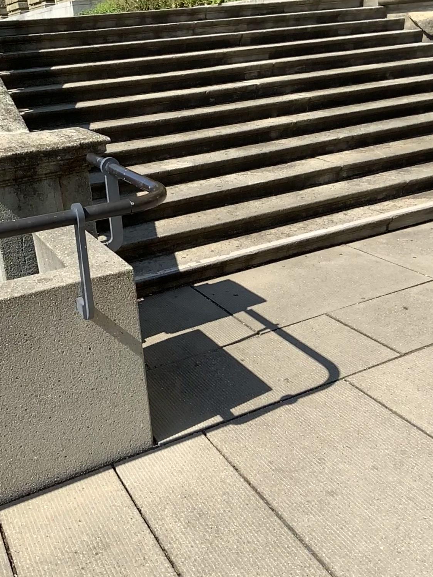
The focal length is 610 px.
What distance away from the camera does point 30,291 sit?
2043 millimetres

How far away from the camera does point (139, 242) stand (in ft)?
14.3

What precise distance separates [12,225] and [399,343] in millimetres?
2099

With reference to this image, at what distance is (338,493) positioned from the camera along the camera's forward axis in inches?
85.7

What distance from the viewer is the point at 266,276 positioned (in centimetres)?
413

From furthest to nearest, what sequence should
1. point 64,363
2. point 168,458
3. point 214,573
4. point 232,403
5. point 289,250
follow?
point 289,250
point 232,403
point 168,458
point 64,363
point 214,573

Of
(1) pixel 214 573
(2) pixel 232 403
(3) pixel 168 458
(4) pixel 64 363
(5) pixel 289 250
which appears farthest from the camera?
(5) pixel 289 250

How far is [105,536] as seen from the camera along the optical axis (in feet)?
6.70

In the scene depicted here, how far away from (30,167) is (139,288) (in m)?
1.40

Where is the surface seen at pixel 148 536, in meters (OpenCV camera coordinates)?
(-0.23, 0.82, 2.03)

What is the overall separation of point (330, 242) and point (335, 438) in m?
2.46

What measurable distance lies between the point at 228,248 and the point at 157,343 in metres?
1.38

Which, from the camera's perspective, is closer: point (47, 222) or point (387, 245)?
point (47, 222)

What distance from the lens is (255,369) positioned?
9.91 feet

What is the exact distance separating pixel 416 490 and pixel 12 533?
4.57ft

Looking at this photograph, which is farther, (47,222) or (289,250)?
(289,250)

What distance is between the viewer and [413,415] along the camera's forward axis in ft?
8.43

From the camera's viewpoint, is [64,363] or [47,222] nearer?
[47,222]

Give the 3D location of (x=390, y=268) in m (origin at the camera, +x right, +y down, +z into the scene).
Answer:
(1.16, -0.14, 4.13)

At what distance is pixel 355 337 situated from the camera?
3247 mm

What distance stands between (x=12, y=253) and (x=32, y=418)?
1031 mm

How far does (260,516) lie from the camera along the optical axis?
209 centimetres

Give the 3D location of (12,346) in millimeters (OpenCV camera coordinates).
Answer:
(-689, 195, 2057)
